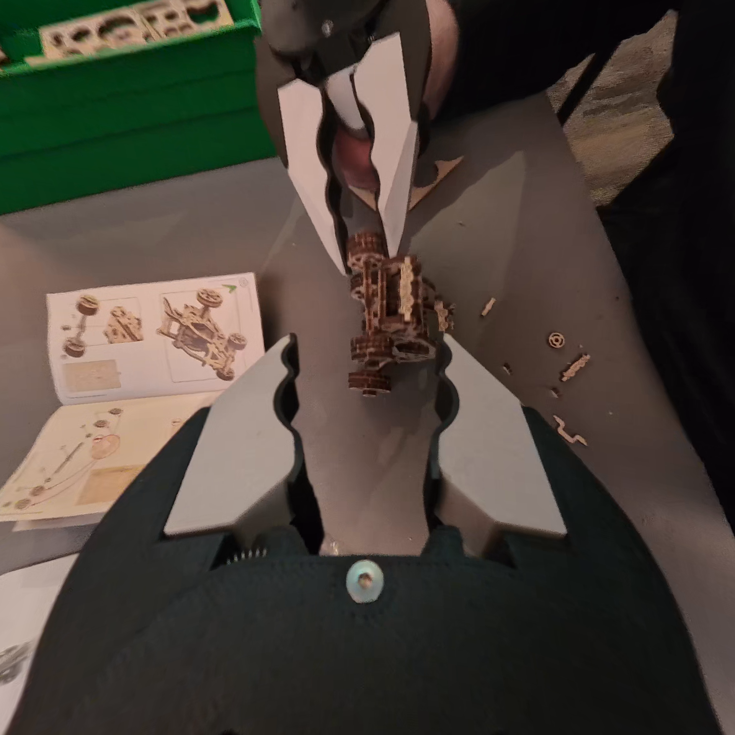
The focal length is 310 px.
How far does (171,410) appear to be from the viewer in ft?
0.76

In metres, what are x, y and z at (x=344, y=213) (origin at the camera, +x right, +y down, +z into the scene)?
(-0.015, -0.101, 0.201)

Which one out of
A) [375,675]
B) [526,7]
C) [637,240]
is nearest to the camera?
[375,675]

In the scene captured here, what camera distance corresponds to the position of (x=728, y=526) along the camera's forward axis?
0.24m

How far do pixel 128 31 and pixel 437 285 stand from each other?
1.216 ft

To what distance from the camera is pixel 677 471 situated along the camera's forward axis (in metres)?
0.24

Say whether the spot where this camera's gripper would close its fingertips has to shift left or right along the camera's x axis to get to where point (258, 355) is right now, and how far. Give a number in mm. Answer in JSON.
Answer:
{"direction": "left", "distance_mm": 84}

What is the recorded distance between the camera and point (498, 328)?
0.26 metres

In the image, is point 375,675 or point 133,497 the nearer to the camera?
point 375,675

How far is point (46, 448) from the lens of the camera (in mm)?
216

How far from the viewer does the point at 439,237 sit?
27.1 cm

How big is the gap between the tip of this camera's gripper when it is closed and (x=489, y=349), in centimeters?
14.6

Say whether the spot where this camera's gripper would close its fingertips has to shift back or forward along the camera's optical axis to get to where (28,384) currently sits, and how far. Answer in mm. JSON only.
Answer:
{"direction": "forward", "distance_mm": 95}

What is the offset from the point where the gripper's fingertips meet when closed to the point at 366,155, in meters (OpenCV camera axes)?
(-0.001, -0.126, 0.053)

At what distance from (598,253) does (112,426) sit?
417 mm

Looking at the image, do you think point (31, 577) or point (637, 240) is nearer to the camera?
point (31, 577)

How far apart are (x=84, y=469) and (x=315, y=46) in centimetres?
28.4

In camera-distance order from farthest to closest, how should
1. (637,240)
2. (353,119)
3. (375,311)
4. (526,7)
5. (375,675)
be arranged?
(637,240), (526,7), (353,119), (375,311), (375,675)

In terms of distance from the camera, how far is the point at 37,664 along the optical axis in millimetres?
44

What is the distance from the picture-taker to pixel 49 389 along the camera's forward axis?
246 mm

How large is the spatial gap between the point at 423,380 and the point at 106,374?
0.811 ft

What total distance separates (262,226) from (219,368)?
13.0cm

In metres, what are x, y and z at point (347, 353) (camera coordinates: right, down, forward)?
(-0.016, -0.012, 0.255)

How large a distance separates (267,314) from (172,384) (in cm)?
9.1

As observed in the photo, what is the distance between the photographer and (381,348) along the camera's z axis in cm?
15.4

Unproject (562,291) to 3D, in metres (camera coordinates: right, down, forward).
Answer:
(0.168, -0.065, 0.265)

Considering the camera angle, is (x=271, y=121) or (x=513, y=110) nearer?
(x=271, y=121)
